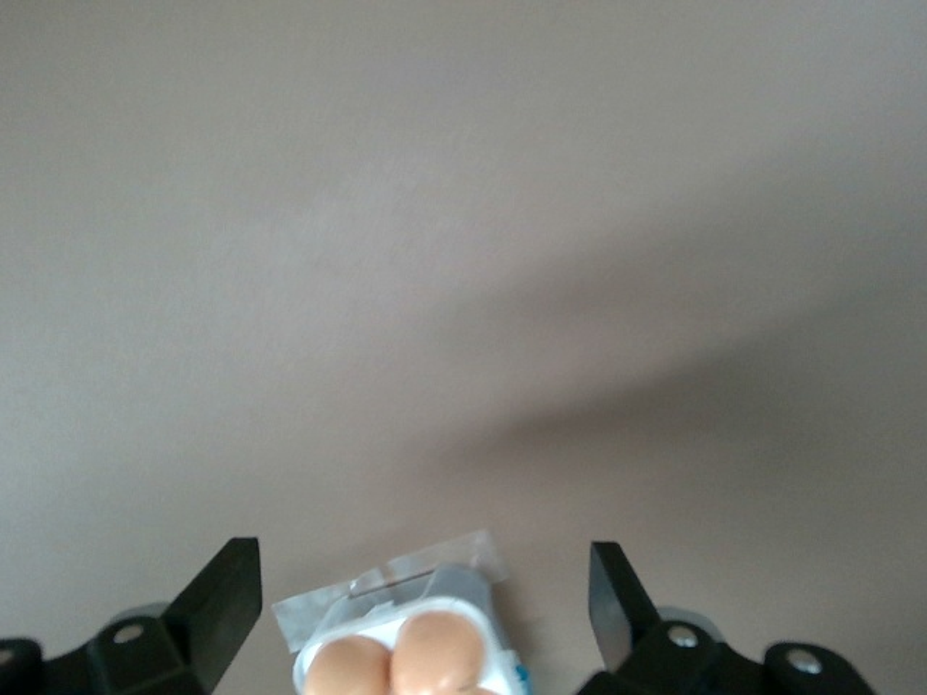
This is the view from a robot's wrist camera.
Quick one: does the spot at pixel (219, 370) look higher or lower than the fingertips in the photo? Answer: higher
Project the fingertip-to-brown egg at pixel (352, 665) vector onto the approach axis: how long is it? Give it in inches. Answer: approximately 3.5 inches
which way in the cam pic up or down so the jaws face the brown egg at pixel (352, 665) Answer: down
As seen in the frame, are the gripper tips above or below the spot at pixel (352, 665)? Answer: above
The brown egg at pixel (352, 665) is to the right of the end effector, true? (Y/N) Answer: N
